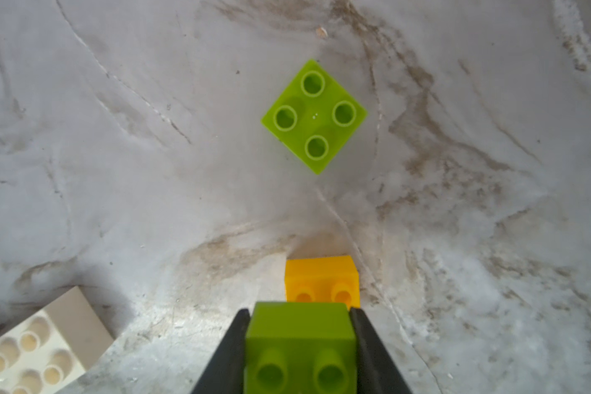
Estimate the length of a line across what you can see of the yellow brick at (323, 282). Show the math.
Actual size ≈ 3.1 cm
Edges: (285, 285), (358, 281)
Apparent size = sqrt((358 - 285)^2 + (285 - 281)^2) = 73 px
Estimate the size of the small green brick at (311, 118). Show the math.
Actual size ≈ 3.1 cm
Edges: (287, 146), (341, 86)
Apparent size = sqrt((341 - 287)^2 + (146 - 86)^2) = 81 px
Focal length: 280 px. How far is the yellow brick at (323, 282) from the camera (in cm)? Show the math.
Distance = focal length * actual size / apparent size = 280 * 3.1 / 73 = 11.9 cm
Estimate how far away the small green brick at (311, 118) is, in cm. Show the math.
Distance = focal length * actual size / apparent size = 280 * 3.1 / 81 = 10.7 cm
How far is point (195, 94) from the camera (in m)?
0.131
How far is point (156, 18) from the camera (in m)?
0.128
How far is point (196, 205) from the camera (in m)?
0.135
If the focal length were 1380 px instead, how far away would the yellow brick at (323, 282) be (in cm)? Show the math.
Distance = focal length * actual size / apparent size = 1380 * 3.1 / 73 = 58.6 cm
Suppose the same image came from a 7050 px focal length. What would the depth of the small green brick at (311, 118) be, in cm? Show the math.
Distance = focal length * actual size / apparent size = 7050 * 3.1 / 81 = 269.8 cm
